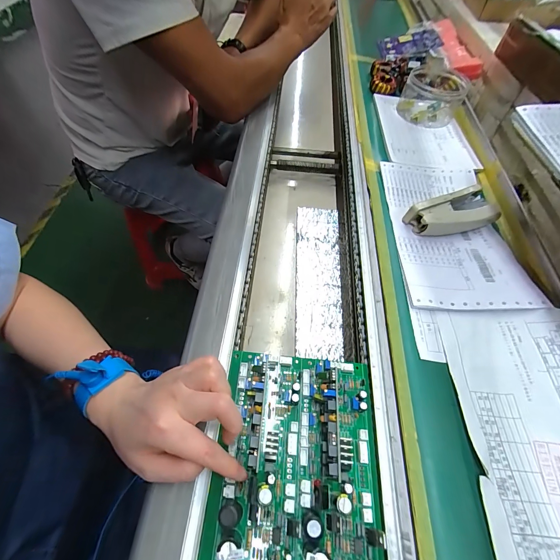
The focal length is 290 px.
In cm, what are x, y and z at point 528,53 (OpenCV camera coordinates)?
(41.9, -38.4, 51.5)

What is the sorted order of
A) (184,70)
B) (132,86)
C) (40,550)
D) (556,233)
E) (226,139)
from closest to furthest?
(40,550) < (184,70) < (556,233) < (132,86) < (226,139)

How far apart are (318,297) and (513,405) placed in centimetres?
24.2

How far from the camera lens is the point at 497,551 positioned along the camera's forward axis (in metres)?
0.22

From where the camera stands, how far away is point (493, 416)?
0.902 ft

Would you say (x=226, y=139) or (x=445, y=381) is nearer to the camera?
(x=445, y=381)

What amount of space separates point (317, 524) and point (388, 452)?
8.1 cm

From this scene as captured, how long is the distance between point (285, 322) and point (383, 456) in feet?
0.69

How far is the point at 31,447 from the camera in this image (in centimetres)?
27.5

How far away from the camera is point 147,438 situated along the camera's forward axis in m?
0.21

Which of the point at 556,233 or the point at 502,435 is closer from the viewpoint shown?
the point at 502,435

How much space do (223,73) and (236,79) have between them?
0.02m

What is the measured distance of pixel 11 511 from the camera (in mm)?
246

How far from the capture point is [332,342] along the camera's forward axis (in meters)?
0.41

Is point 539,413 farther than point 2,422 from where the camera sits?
Yes

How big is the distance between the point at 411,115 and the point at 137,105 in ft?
1.70

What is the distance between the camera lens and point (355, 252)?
0.38 m

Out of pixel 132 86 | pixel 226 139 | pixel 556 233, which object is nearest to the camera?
pixel 556 233

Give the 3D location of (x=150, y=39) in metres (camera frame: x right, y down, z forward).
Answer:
(-0.170, -0.315, 0.372)

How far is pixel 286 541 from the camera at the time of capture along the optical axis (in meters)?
0.22

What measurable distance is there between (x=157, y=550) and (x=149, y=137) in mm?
708

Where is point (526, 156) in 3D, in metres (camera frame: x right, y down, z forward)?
(0.435, -0.220, 0.542)

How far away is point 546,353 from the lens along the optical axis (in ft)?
0.96
